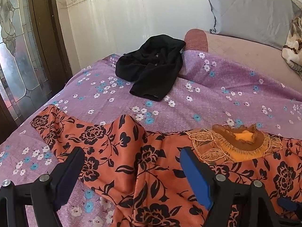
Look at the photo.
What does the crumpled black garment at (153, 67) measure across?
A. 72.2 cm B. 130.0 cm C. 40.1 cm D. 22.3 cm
D. 22.3 cm
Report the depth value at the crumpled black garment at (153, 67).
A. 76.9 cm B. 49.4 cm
B. 49.4 cm
